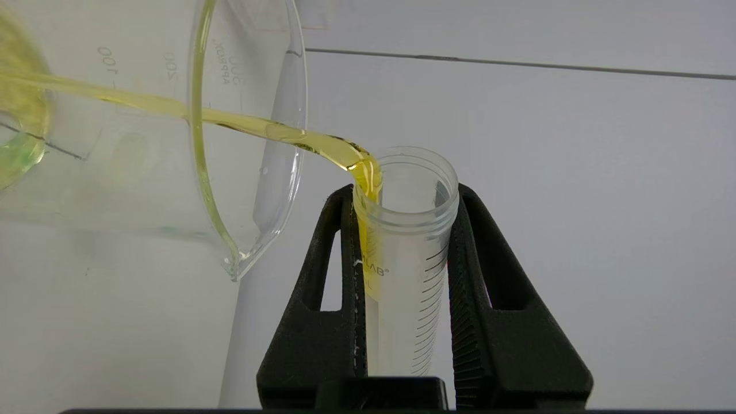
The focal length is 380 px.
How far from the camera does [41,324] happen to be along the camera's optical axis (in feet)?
0.504

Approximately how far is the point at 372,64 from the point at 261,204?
0.199m

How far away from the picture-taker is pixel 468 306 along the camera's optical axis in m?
0.114

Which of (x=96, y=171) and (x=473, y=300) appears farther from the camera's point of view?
(x=96, y=171)

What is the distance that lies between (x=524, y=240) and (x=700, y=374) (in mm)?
191

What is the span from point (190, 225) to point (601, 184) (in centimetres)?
38.0

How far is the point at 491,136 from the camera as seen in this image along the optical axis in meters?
0.395

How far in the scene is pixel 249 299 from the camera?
0.372 metres

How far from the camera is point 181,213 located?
0.813 feet

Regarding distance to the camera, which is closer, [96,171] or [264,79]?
[96,171]

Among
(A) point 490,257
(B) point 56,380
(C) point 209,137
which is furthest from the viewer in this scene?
(C) point 209,137

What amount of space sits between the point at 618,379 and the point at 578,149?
22.3 centimetres

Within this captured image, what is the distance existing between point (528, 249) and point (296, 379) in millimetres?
325

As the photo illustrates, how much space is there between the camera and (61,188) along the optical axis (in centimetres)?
15.7

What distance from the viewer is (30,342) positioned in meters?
0.150

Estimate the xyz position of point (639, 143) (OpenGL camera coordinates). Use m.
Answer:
(0.278, 0.071, -0.384)

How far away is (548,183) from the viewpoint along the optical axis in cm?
38.0

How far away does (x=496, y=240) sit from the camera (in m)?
0.137

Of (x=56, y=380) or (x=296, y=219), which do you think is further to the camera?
(x=296, y=219)

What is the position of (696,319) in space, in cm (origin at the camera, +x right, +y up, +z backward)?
(30.2, -10.0, -34.5)

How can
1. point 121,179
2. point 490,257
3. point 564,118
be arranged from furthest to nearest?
point 564,118
point 121,179
point 490,257

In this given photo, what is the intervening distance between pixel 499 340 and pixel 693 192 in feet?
1.306

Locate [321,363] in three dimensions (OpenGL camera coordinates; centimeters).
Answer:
(-1.3, -3.9, -9.6)
